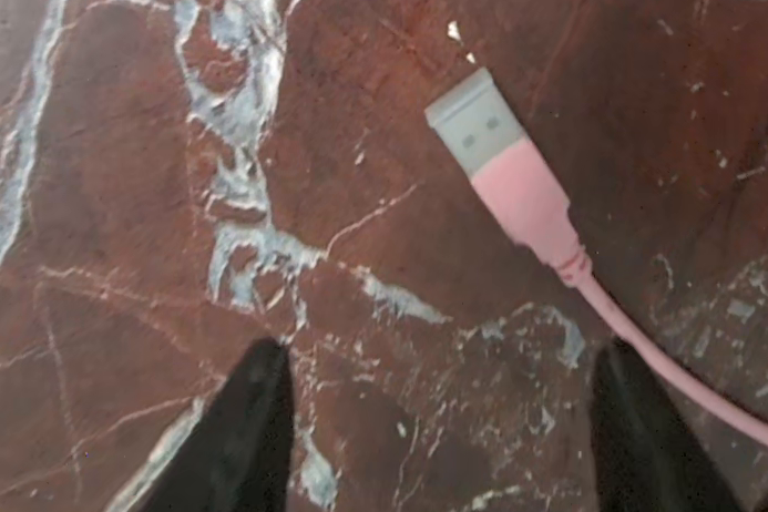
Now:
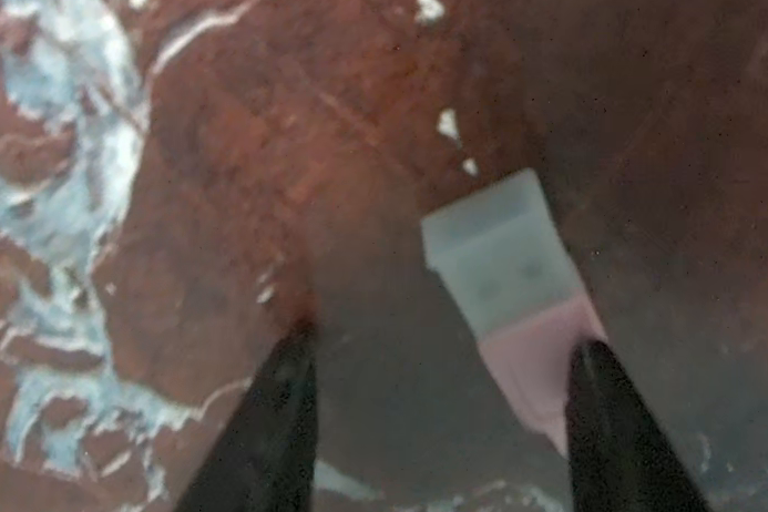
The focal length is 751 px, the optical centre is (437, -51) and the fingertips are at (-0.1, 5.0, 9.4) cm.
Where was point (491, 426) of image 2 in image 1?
[516, 255]
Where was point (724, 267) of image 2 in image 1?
[643, 117]
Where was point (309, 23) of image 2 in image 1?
out of view
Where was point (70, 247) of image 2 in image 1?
[245, 133]
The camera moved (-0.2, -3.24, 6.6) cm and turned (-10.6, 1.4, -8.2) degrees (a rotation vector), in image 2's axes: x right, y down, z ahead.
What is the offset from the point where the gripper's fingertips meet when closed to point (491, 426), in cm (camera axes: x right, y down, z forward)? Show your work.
In image 1: (516, 255)
Lens distortion: small
With the camera's turn undone = (516, 255) rotated by (10.6, -1.4, 8.2) degrees = (461, 109)
Parallax in y = 109 - 426 = -317 px
Pixels from centre = 109 - (-51) = 160 px
Depth = (focal length · move down - pixels from centre · move ahead) / parallax = (751 · (-3.24) - 160 · 6.6) / (-317) = (-2433.24 - 1056) / (-317) = -3489.24 / (-317) = 11.0 cm
Right of the camera ≈ 0.8 cm
Down from the camera ≈ 6.6 cm
Offset = (right, down, depth) - fingertips = (0.8, 6.6, 11.0) - (-0.1, 5.0, 9.4) = (0.9, 1.6, 1.6) cm
Would closing now pinch that exact spot? no
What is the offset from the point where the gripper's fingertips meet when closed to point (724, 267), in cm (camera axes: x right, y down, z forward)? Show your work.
In image 1: (643, 117)
Lens distortion: small
With the camera's turn undone = (643, 117) rotated by (10.6, -1.4, 8.2) degrees = (603, 0)
Parallax in y = 0 - 267 = -267 px
Pixels from centre = 0 - (-51) = 51 px
Depth = (focal length · move down - pixels from centre · move ahead) / parallax = (751 · (-3.24) - 51 · 6.6) / (-267) = (-2433.24 - 336.6) / (-267) = -2769.84 / (-267) = 10.4 cm
Right of the camera ≈ 4.0 cm
Down from the camera ≈ 4.1 cm
Offset = (right, down, depth) - fingertips = (4.0, 4.1, 10.4) - (-0.1, 5.0, 9.4) = (4.1, -0.9, 1.0) cm
Would closing now pinch that exact spot? maybe
